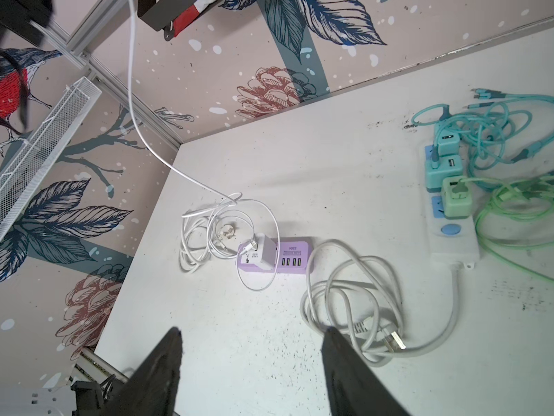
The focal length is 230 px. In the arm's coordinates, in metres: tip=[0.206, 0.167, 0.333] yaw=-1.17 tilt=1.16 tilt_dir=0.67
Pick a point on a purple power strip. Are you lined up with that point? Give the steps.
Purple power strip: at (296, 249)
Going straight down, the gripper lands at: (373, 367)
Error right in the image ~ -0.078 m
Error up in the image ~ 0.171 m
Image right, in the arm's axes = (cos(yaw), sin(yaw)) = (cos(-1.17), sin(-1.17)) = (0.390, -0.921)
Image up, in the arm's axes = (-sin(yaw), cos(yaw)) = (0.921, 0.390)
Move = error right * image right + error up * image up = -0.078 * (0.390, -0.921) + 0.171 * (0.921, 0.390) = (0.127, 0.139) m
New position = tip + move = (0.206, 0.167) + (0.127, 0.139) = (0.333, 0.306) m
Length of the move = sqrt(0.127**2 + 0.139**2) = 0.188 m
Lined up (within 0.02 m)? 0.188 >= 0.02, so no
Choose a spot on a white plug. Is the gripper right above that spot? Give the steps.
White plug: at (262, 253)
Going straight down, the gripper lands at: (373, 367)
Error right in the image ~ -0.126 m
Error up in the image ~ 0.157 m
Image right, in the arm's axes = (cos(yaw), sin(yaw)) = (cos(-1.17), sin(-1.17)) = (0.390, -0.921)
Image up, in the arm's axes = (-sin(yaw), cos(yaw)) = (0.921, 0.390)
Move = error right * image right + error up * image up = -0.126 * (0.390, -0.921) + 0.157 * (0.921, 0.390) = (0.095, 0.177) m
New position = tip + move = (0.206, 0.167) + (0.095, 0.177) = (0.301, 0.344) m
Length of the move = sqrt(0.095**2 + 0.177**2) = 0.201 m
Lined up (within 0.02 m)? 0.201 >= 0.02, so no
